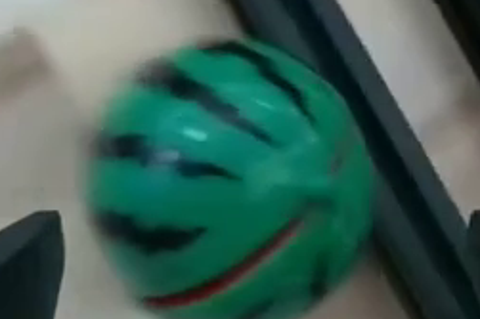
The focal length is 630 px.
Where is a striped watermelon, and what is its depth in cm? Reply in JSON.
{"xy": [230, 172], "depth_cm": 11.3}
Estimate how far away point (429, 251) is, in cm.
16.1
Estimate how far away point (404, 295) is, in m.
0.176
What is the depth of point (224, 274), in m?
0.114
